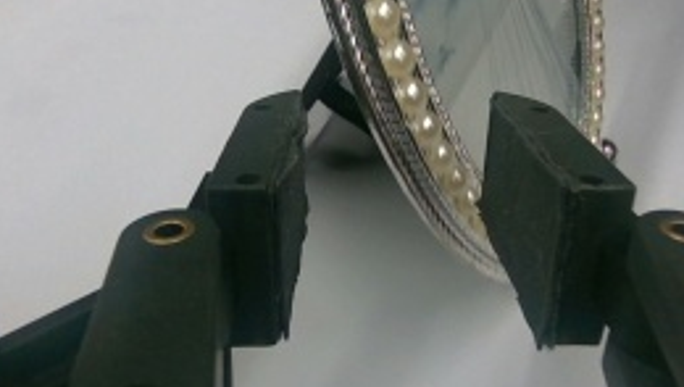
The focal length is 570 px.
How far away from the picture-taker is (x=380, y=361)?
17.7 cm

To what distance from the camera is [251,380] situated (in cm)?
17.9

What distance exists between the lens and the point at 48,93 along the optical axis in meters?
0.272

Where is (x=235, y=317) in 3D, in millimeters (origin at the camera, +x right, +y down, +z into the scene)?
(-16, 18, 87)

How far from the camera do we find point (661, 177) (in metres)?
0.204

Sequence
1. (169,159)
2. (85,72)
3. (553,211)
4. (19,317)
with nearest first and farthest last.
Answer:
(553,211) → (19,317) → (169,159) → (85,72)

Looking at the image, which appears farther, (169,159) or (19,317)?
(169,159)

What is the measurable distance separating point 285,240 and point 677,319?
2.07 inches

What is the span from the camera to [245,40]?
279 mm

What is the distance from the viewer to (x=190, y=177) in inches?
9.08

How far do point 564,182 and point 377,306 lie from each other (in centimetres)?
11.7

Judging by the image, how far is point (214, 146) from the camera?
0.786 feet

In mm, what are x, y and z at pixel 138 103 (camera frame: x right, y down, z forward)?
(-92, -41, 261)

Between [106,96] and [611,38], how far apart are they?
23.3 centimetres

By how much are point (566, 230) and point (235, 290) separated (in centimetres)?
4.9

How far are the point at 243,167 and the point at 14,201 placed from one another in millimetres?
189

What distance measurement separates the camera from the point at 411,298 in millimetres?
188

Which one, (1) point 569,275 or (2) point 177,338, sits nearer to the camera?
(2) point 177,338

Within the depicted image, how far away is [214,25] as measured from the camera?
290mm

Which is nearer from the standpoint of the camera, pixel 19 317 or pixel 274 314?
pixel 274 314

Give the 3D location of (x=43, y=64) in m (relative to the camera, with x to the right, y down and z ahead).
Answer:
(-0.149, -0.065, 0.287)

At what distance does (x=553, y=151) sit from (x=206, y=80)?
20.7 cm

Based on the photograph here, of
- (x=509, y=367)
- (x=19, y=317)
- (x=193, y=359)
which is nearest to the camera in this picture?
(x=193, y=359)
